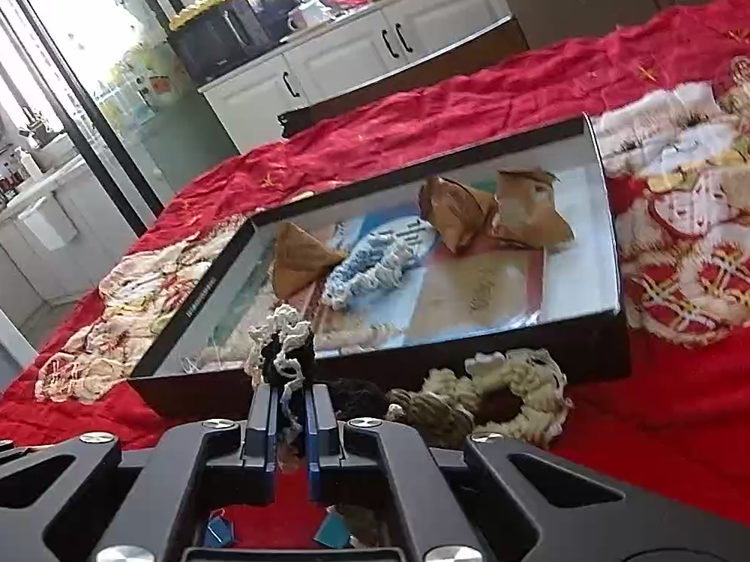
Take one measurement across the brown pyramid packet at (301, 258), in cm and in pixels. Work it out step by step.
Actual span ≈ 5.4 cm
Edges: (280, 298), (314, 237)
Span in the image = sqrt((314 - 280)^2 + (298 - 237)^2) = 70 px
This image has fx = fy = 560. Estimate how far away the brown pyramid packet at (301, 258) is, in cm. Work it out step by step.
Distance = focal length * actual span / span in the image = 560 * 5.4 / 70 = 43.2 cm
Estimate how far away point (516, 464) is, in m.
0.080
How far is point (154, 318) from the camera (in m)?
0.561
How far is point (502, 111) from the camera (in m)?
0.518
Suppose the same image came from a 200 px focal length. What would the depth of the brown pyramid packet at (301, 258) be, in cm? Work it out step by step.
Distance = focal length * actual span / span in the image = 200 * 5.4 / 70 = 15.4 cm
